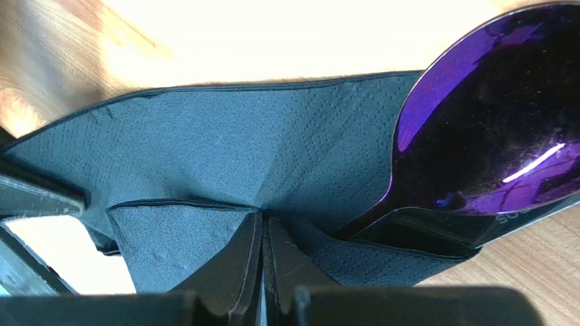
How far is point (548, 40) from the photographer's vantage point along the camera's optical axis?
79 mm

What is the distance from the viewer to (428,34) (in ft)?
0.306

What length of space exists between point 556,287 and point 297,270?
72 mm

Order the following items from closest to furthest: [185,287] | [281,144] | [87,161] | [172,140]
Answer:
[185,287]
[281,144]
[172,140]
[87,161]

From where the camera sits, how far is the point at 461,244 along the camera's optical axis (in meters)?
0.110

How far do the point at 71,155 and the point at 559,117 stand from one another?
17.6cm

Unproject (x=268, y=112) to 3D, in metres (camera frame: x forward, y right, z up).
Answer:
(0.124, -0.007, 0.016)

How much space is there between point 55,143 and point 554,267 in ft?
0.605

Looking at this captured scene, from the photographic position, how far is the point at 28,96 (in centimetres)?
20.3

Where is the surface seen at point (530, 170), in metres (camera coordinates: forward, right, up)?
(0.089, 0.053, -0.002)

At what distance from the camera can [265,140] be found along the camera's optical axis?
12.9cm

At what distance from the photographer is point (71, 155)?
0.169m

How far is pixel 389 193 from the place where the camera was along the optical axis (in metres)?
0.113

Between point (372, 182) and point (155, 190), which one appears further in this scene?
point (155, 190)

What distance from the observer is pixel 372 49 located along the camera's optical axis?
10.1 centimetres

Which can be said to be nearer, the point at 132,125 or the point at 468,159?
the point at 468,159

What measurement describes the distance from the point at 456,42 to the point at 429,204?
0.135 feet

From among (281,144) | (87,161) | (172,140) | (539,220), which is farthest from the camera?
(87,161)

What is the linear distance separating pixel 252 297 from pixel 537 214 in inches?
2.79

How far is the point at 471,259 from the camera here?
115mm

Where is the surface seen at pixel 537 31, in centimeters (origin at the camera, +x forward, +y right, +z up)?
(7.9, 4.8, 2.5)

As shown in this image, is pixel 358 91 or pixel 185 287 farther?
pixel 358 91
